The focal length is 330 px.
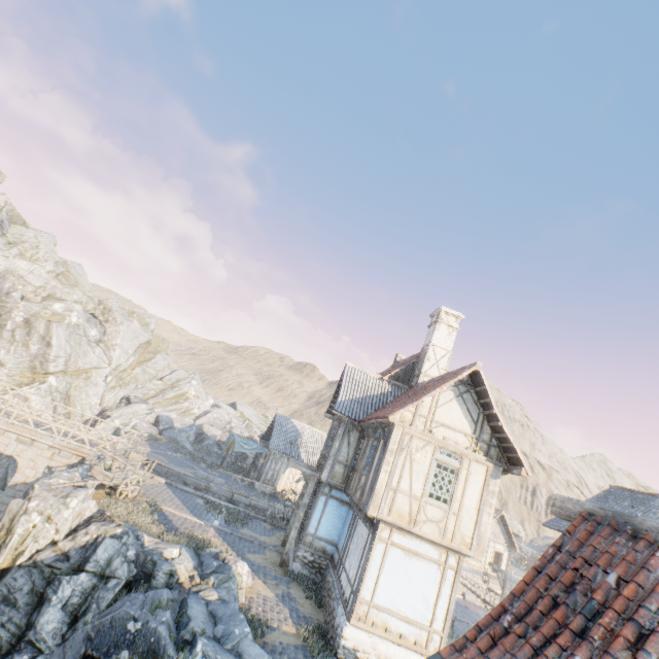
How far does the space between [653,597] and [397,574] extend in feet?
29.4

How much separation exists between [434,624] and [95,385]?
125 feet

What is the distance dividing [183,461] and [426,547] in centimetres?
2243

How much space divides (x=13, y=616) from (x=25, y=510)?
3463 mm

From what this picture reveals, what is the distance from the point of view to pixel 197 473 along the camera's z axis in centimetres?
2319

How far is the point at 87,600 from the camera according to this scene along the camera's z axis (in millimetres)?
9555

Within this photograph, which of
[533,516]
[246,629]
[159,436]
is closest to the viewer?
[246,629]

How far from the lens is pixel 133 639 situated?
7.91 metres

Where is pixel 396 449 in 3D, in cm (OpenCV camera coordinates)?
(233, 414, 1136)

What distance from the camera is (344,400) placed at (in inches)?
643

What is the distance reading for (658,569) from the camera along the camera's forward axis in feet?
11.3

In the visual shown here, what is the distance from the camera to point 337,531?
592 inches

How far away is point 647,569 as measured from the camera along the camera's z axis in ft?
11.4

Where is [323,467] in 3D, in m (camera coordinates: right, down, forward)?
(-0.27, 6.50, 15.47)

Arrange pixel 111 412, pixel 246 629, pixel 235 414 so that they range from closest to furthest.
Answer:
pixel 246 629 < pixel 111 412 < pixel 235 414

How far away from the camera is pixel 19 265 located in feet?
107

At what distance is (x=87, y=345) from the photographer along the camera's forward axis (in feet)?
117

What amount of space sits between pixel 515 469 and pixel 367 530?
18.2 ft

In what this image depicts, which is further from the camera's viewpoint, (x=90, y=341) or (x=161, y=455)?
(x=90, y=341)

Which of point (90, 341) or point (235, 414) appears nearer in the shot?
point (90, 341)

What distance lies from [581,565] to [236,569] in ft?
37.1

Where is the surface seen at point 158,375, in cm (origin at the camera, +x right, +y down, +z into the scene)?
(-2234, 597, 4294)
